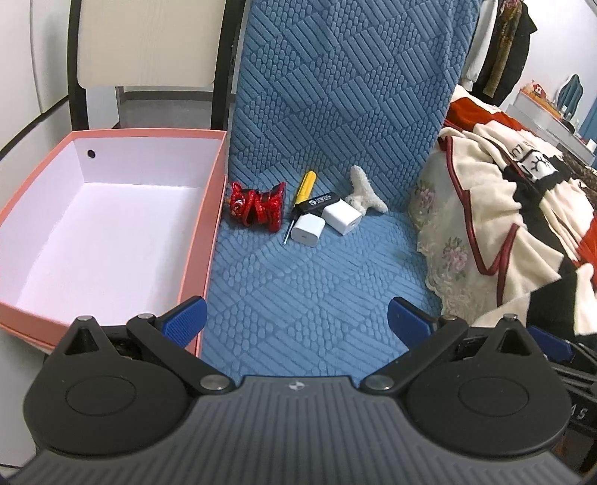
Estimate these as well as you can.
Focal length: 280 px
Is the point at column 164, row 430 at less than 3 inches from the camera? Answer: Yep
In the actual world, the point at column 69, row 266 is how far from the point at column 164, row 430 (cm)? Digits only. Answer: 43.4
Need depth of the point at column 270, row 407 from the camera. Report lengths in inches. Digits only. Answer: 2.1
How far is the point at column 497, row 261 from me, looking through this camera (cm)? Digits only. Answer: 29.8
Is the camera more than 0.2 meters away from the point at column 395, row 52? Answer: Yep
